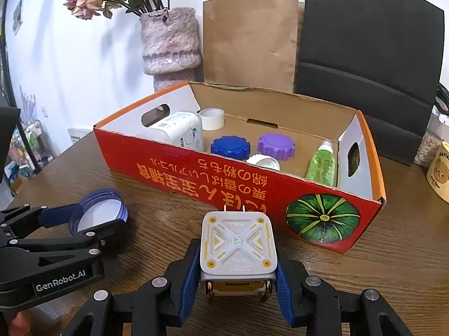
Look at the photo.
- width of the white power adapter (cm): 3.7
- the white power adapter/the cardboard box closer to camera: white power adapter
